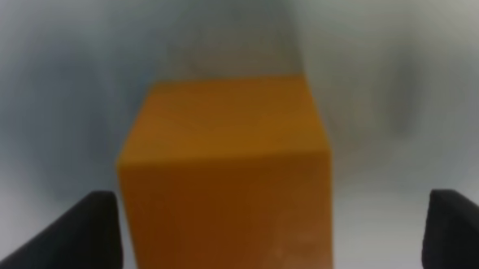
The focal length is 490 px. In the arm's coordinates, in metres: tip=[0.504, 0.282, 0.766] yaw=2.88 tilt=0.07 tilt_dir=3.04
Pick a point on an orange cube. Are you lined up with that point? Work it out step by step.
Orange cube: pixel (228, 173)
Going straight down, the gripper lands at: (278, 206)
Offset right in the image ~ -0.012 m
Offset up in the image ~ 0.019 m
Image right, in the arm's axes = (cos(yaw), sin(yaw)) = (cos(2.88), sin(2.88)) = (-0.966, 0.259)
Image up, in the arm's axes = (-sin(yaw), cos(yaw)) = (-0.259, -0.966)
Move = offset right * image right + offset up * image up = -0.012 * (-0.966, 0.259) + 0.019 * (-0.259, -0.966) = (0.007, -0.021) m
New position = tip + move = (0.504, 0.282) + (0.007, -0.021) = (0.511, 0.261) m
Distance to move = sqrt(0.007**2 + (-0.021)**2) = 0.022 m
Lined up (within 0.02 m)? 0.022 >= 0.02, so no
